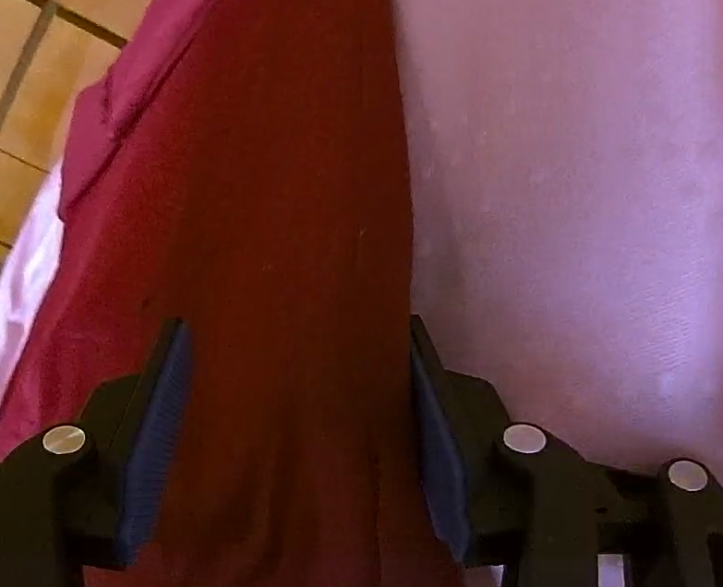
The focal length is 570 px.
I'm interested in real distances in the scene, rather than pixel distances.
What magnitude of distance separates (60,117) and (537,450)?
0.941 meters

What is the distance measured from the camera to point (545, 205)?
4.82 inches

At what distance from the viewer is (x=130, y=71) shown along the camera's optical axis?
0.386 metres

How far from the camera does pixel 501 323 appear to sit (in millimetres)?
122

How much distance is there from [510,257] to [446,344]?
0.025 metres

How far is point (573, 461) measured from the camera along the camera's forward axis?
3.05 inches

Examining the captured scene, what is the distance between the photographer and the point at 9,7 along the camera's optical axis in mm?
599

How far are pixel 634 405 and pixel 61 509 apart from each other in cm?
9.4

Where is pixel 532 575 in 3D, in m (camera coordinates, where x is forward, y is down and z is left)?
(0.060, 0.034, -0.021)

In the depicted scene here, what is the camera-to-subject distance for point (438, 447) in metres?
0.093

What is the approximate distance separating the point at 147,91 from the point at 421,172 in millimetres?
274

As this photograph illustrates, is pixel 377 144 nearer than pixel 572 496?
No

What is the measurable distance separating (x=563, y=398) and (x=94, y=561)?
8.6cm

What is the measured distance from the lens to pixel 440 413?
9.3 centimetres

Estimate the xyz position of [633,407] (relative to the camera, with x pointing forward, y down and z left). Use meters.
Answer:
(0.095, 0.022, -0.050)

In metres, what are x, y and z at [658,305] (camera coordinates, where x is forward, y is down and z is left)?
(0.097, 0.004, -0.056)

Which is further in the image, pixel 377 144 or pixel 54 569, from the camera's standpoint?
pixel 377 144

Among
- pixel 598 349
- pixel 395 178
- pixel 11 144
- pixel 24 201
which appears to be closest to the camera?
pixel 598 349

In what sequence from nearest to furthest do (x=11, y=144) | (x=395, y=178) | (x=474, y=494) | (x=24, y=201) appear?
(x=474, y=494) → (x=395, y=178) → (x=11, y=144) → (x=24, y=201)

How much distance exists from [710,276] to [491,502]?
2.20 inches

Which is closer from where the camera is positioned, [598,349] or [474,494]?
[474,494]

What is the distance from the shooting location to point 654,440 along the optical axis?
90 millimetres

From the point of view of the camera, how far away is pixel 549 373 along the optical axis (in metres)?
0.110
